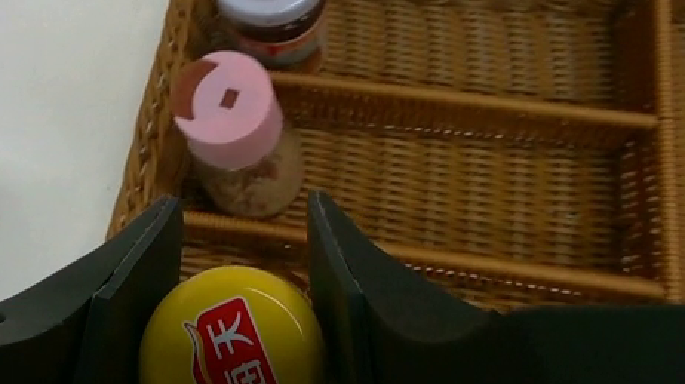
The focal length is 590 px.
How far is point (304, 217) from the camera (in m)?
0.349
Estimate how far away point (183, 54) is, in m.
0.342
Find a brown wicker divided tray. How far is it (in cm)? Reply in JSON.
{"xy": [516, 116], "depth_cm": 30.7}
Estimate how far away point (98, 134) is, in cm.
39.6
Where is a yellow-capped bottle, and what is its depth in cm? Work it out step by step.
Position in the image: (233, 378)
Edges: (140, 367), (323, 367)
Size in pixels = 323 - 140 = 183 px
Physical size ≈ 3.0 cm
Distance = focal length × physical size / size in pixels = 590 × 3.0 / 183 = 9.7 cm
